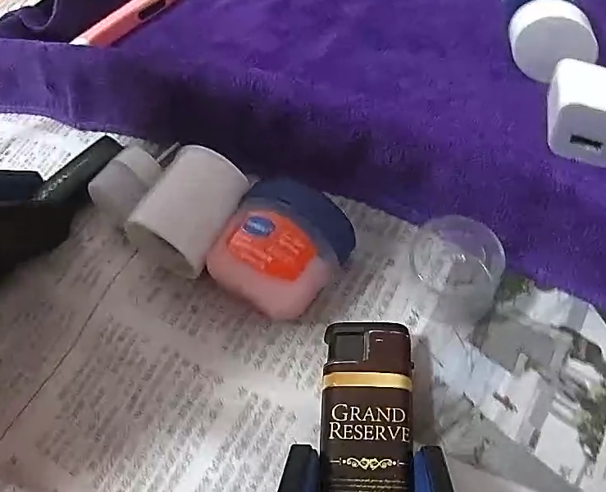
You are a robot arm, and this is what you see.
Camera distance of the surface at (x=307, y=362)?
13.8 cm
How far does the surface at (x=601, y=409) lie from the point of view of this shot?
11.7 cm
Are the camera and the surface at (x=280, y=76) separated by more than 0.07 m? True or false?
True
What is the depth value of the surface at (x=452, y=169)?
13.3 cm
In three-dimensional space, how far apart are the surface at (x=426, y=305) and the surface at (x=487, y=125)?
7.8 cm
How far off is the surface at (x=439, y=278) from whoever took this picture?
13.5 cm
